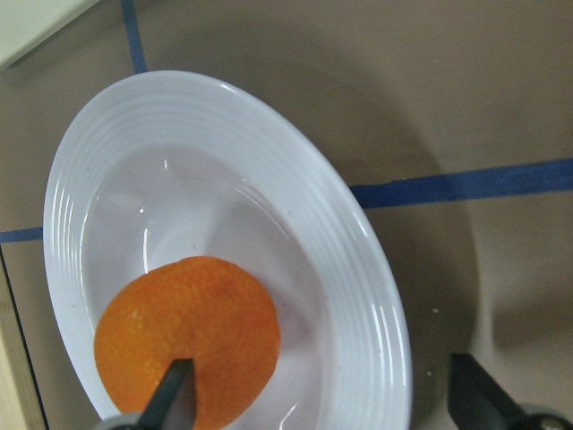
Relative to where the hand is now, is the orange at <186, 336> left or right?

Going by the photo, left.

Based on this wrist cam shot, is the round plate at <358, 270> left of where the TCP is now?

no

